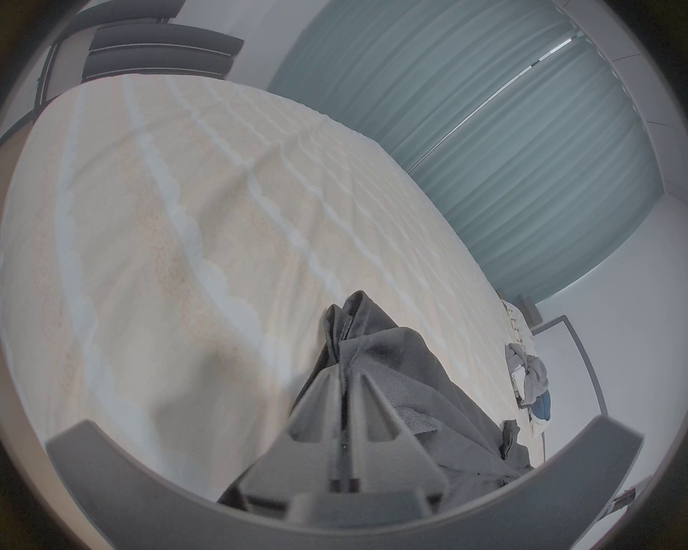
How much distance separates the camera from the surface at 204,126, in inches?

5.7 in

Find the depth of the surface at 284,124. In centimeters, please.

27.7 cm

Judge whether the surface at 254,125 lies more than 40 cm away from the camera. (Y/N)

N

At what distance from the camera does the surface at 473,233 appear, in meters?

1.277 m

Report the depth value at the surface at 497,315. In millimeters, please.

700 mm

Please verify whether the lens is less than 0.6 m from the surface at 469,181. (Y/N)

N

